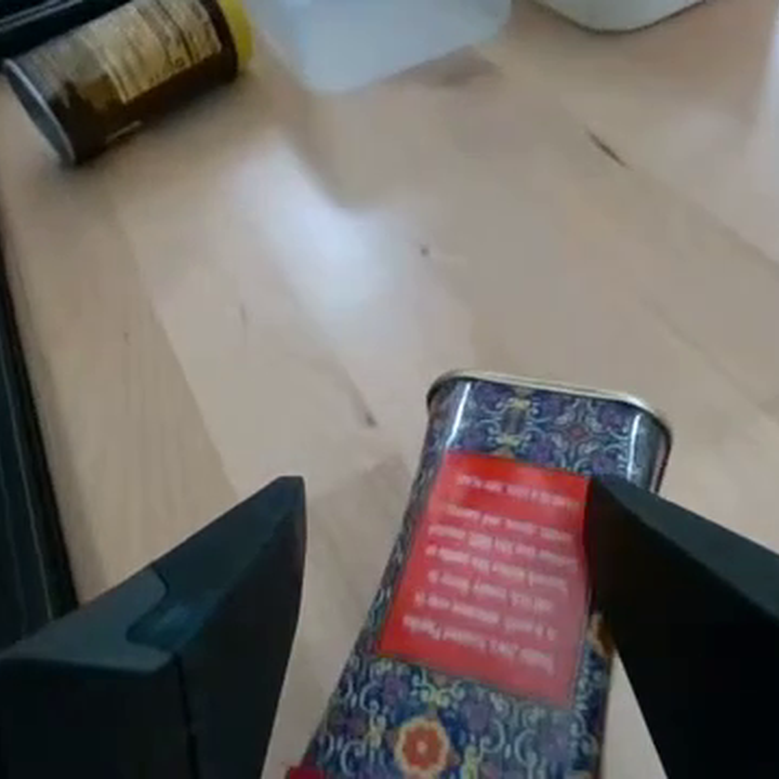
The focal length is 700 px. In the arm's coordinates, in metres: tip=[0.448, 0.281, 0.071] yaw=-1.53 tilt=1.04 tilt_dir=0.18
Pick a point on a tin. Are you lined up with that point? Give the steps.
Tin: pixel (472, 689)
Going straight down, the gripper lands at: (462, 528)
Gap right in the picture ≈ 0.000 m
Gap up in the picture ≈ -0.025 m
Picture right, in the arm's axes = (cos(yaw), sin(yaw)) = (cos(-1.53), sin(-1.53)) = (0.041, -0.999)
Picture up, in the arm's axes = (-sin(yaw), cos(yaw)) = (0.999, 0.041)
Move = gap right × picture right + gap up × picture up = 0.000 × (0.041, -0.999) + (-0.025) × (0.999, 0.041) = (-0.025, -0.001) m
Goal = tip + move = (0.448, 0.281) + (-0.025, -0.001) = (0.423, 0.280) m
Length of the move = √((-0.025)² + (-0.001)²) = 0.025 m
Lined up (within 0.02 m)? 0.025 ≥ 0.02, so no
